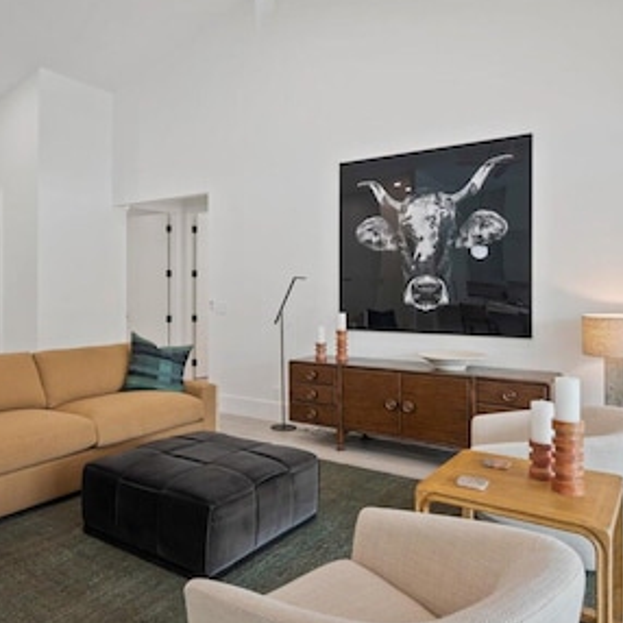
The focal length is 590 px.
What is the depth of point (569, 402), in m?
1.894
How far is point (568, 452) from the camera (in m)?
1.878
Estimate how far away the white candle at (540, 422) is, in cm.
199.5
